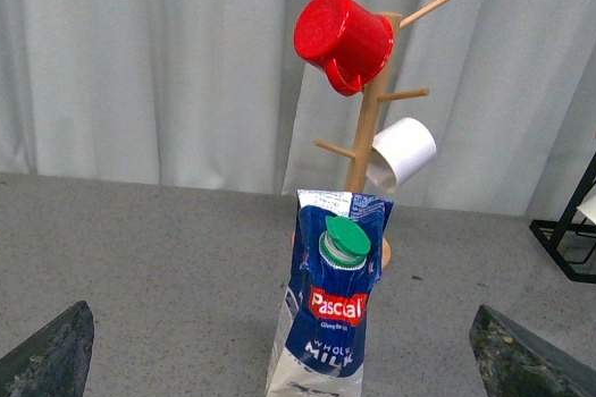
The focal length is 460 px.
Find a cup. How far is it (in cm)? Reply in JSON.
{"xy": [346, 41], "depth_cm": 39.9}
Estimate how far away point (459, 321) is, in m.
0.51
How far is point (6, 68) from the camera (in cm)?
65.9
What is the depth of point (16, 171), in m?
0.74
